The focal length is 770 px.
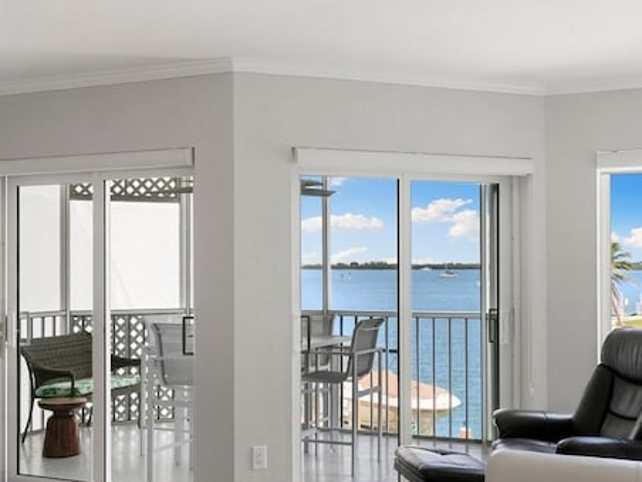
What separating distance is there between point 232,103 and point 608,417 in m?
2.68

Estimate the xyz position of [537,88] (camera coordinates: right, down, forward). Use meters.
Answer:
(1.36, -0.95, 4.84)

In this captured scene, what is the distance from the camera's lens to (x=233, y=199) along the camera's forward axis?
433 cm

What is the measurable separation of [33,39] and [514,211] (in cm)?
300

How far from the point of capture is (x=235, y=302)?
14.1 feet

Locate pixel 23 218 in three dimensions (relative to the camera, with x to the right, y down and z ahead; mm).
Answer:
(-1957, -149, 5090)

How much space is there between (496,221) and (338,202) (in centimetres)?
105

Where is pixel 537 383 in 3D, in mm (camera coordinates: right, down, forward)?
(1358, 890, 4796)

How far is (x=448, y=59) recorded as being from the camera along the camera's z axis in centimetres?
432

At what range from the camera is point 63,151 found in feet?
15.6

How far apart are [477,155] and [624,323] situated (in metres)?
1.42

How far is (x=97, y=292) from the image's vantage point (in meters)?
4.77

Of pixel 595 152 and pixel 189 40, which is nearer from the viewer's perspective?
pixel 189 40

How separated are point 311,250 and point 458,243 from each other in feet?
3.14

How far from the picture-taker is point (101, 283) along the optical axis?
15.6 feet

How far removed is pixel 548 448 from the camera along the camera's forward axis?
3.84 metres

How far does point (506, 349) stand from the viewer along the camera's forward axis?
492 cm

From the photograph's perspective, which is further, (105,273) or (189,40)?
(105,273)

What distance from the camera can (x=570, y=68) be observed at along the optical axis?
4.52 m

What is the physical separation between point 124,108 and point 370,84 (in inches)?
57.9
